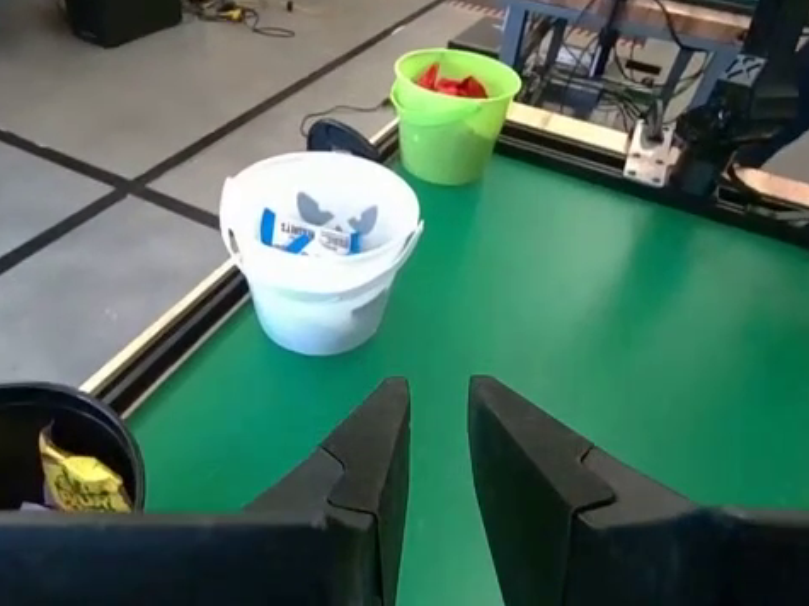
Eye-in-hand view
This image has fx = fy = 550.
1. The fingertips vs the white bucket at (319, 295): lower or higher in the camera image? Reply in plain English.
The fingertips are lower in the camera image.
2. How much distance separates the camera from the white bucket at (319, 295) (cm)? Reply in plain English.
Relative to the camera, the white bucket at (319, 295) sits at a depth of 39.4 centimeters.
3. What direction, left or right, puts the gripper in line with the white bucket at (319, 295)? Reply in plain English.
To grasp the white bucket at (319, 295), the jaws have to slide left.
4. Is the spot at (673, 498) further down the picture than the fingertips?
Yes.
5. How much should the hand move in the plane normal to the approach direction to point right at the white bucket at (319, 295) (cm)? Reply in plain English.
In the gripper's own frame, pointing the fingers straight at the white bucket at (319, 295) calls for a shift of 6.4 centimeters left and 7.1 centimeters down.
